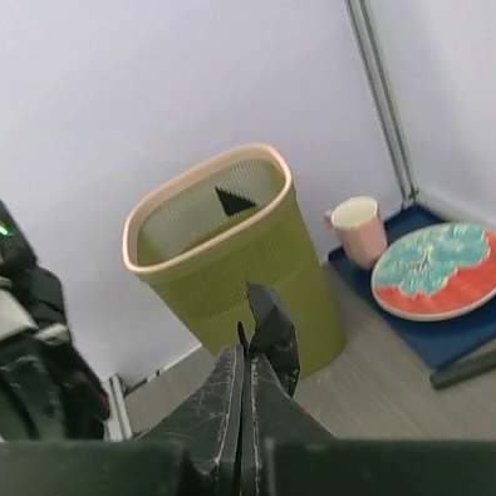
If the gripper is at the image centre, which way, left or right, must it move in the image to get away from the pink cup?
left
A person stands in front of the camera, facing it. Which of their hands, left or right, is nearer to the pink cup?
left
